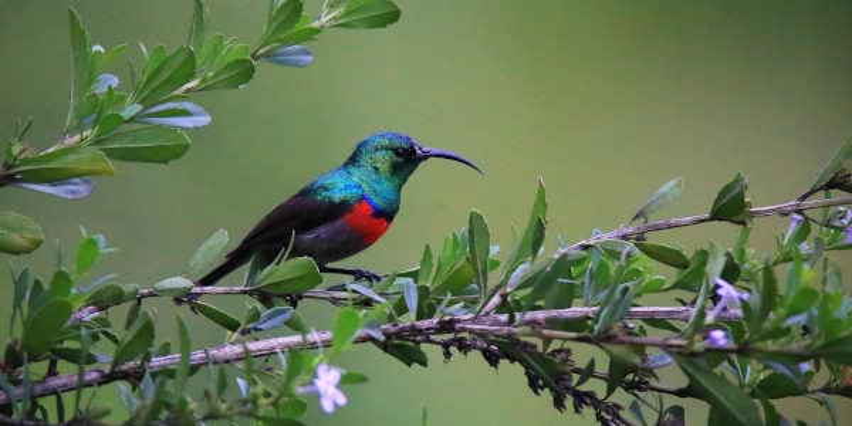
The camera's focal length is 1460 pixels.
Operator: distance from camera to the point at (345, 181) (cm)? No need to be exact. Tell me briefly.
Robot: The point at (345, 181) sits 57cm from the camera.
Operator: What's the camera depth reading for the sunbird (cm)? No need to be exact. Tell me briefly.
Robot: The picture puts the sunbird at a depth of 55cm.
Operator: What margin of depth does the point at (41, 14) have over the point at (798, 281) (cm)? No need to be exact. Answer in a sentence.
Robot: The difference in camera distance, the point at (41, 14) minus the point at (798, 281), is 39cm.
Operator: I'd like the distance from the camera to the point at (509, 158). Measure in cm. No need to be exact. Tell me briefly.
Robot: The depth of the point at (509, 158) is 73cm.
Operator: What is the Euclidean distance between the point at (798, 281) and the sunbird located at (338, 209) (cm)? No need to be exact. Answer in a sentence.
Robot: The distance from the point at (798, 281) to the sunbird located at (338, 209) is 26cm.
